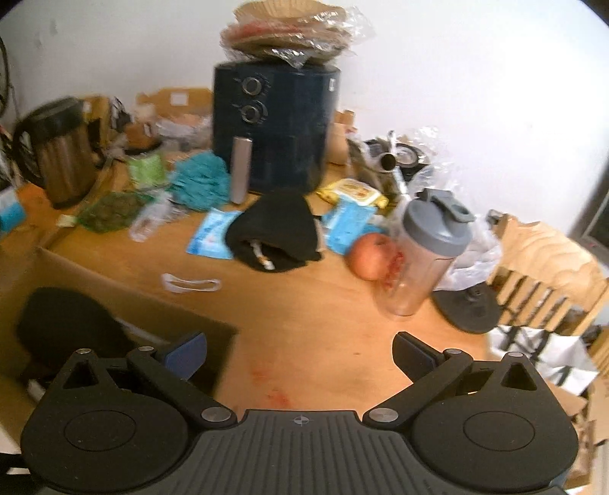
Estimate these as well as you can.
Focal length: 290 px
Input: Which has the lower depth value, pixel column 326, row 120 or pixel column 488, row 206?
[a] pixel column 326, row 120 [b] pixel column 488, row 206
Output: a
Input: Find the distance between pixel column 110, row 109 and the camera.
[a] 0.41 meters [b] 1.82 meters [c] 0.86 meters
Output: c
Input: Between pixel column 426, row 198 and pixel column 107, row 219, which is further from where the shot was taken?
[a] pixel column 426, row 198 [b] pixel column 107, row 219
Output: b
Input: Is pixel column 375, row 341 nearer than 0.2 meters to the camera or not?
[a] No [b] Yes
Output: a
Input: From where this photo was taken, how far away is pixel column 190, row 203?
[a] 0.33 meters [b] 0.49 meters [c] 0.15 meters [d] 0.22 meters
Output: b
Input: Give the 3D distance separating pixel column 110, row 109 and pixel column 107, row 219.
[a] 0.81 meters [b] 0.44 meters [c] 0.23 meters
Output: a
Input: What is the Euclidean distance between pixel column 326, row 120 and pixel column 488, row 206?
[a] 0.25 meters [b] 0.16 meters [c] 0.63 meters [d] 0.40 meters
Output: c
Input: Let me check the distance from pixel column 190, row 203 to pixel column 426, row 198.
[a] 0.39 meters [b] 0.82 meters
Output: a
